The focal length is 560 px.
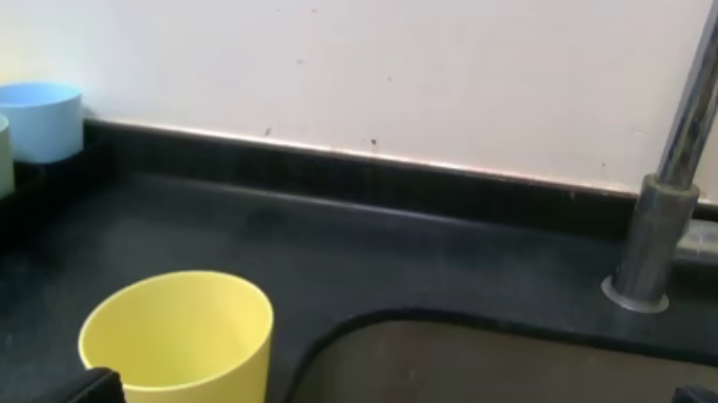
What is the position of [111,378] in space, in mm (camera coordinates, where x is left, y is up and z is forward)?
(41, -30, 95)

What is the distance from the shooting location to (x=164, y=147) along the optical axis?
53.0cm

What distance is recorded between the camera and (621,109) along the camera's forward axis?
0.434 meters

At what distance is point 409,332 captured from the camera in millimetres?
358

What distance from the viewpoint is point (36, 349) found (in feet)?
1.101

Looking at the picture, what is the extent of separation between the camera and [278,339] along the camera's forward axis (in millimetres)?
347

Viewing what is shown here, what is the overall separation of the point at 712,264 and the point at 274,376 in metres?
0.302

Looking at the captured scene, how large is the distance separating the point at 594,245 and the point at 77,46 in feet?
1.604

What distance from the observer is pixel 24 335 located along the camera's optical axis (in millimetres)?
346

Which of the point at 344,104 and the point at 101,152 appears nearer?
the point at 344,104

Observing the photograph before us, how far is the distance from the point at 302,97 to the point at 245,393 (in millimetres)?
311

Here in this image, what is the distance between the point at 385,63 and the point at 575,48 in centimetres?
15.1

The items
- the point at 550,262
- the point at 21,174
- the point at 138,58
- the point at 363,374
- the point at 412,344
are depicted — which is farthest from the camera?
the point at 138,58

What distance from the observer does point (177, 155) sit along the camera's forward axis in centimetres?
53.0

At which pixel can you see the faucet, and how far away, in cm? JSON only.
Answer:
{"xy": [703, 107], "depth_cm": 33.3}

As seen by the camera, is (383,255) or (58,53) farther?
(58,53)

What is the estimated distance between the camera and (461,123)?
46.8 centimetres

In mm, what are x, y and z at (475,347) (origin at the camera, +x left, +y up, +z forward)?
(-75, -94, 352)
